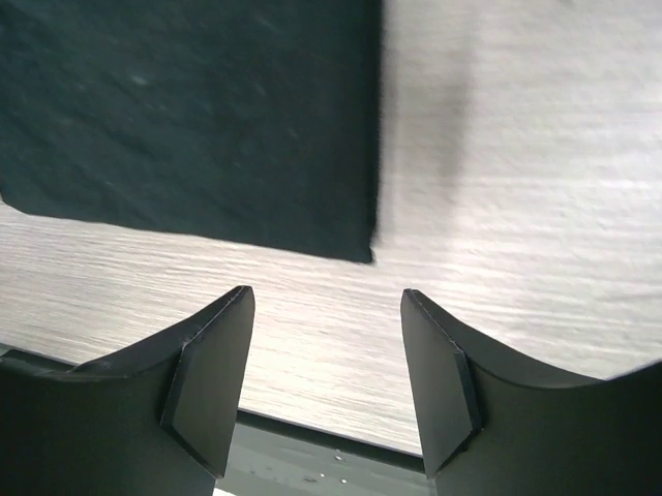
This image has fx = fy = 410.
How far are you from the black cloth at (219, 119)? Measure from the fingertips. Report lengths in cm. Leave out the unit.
10.5

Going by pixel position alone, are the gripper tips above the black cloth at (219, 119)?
no

